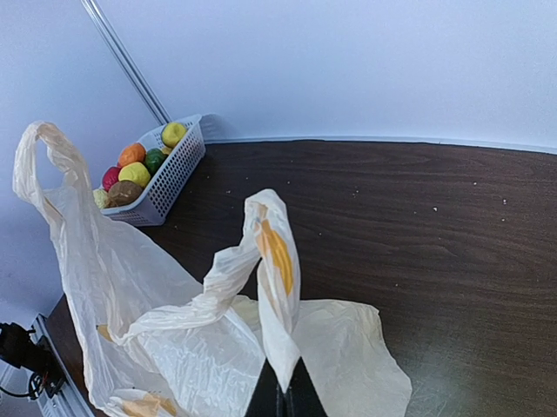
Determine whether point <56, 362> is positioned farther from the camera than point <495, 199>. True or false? true
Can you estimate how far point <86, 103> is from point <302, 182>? 0.662 m
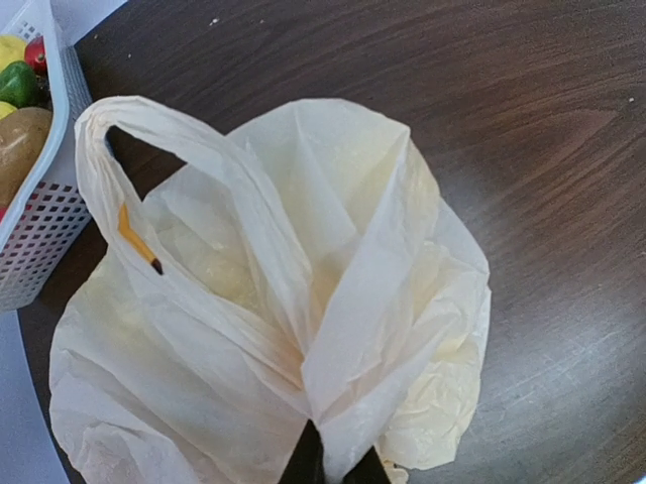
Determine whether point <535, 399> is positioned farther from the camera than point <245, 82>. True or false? false
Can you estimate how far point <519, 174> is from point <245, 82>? 0.218 m
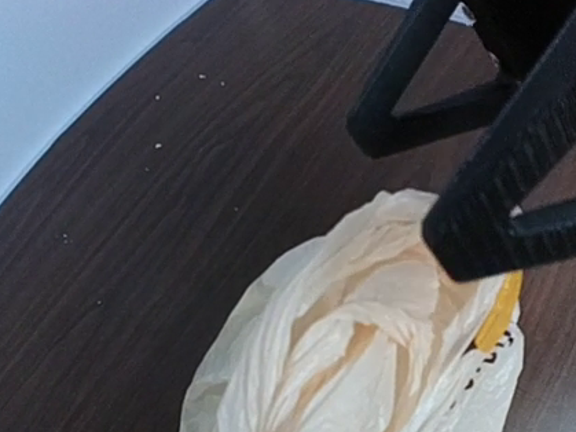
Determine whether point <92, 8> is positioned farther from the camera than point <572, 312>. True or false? true
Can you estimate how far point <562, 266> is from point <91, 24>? 0.599 m
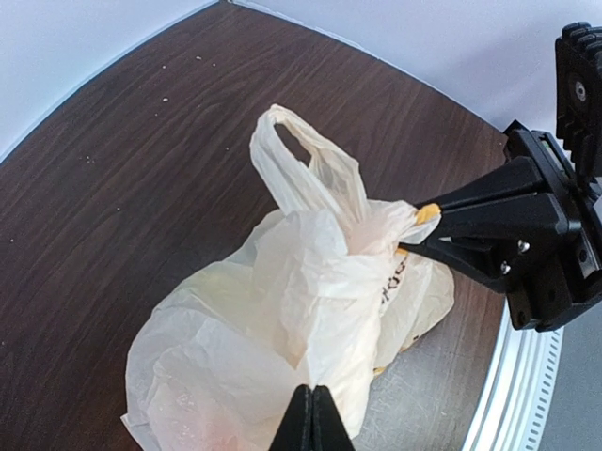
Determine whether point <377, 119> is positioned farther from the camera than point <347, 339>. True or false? true
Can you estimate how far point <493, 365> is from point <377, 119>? 0.372 m
